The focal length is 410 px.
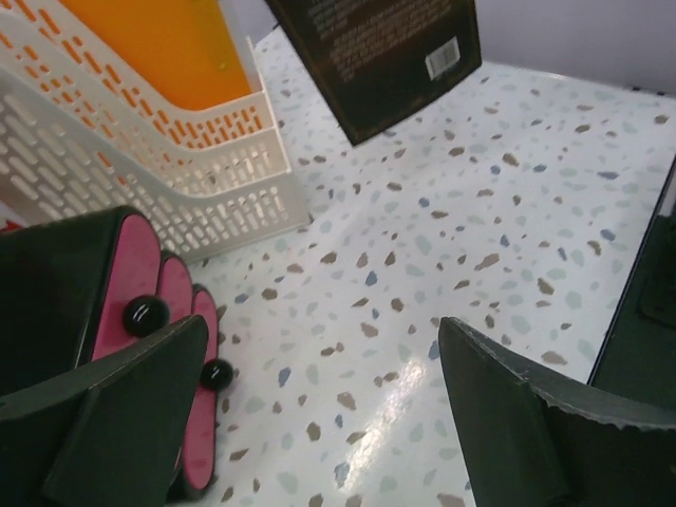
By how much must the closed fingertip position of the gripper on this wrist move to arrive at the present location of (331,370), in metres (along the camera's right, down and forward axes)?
(-0.005, 0.084, 0.245)

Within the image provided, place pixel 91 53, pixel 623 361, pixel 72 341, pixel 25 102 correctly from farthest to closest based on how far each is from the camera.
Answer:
1. pixel 91 53
2. pixel 623 361
3. pixel 25 102
4. pixel 72 341

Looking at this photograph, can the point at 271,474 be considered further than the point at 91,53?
No

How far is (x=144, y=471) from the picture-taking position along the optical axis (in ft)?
0.331

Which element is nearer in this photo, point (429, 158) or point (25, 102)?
point (25, 102)

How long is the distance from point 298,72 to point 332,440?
23.48 inches

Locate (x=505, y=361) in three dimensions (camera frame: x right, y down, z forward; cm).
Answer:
(3.8, 2.5, 9.8)

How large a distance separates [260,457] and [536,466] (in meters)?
0.331

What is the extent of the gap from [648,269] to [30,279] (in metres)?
0.518

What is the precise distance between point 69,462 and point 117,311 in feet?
0.714

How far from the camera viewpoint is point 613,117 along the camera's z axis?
1.720 feet

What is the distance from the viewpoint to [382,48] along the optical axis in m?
0.338

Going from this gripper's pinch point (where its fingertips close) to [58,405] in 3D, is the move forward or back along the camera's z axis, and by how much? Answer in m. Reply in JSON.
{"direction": "back", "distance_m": 0.077}

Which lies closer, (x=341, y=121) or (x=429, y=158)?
(x=341, y=121)

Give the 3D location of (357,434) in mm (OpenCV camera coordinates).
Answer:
(11, 154, 355)

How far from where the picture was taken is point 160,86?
1.648ft

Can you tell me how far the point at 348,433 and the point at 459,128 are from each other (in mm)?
415

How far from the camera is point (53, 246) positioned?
28.8cm

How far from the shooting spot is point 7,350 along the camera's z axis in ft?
0.794

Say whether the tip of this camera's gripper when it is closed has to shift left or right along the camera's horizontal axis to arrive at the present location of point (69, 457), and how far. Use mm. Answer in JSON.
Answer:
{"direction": "left", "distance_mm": 41}

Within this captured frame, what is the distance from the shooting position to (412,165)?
53.3 cm

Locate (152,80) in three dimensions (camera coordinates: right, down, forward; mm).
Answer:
(-233, -213, 494)

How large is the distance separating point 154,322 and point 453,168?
0.393 meters

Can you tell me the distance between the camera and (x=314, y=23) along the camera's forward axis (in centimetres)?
30.8

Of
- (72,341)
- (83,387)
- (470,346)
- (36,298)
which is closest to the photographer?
(83,387)

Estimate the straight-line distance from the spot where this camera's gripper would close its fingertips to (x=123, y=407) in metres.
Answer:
0.071

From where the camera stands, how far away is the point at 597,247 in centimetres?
42.1
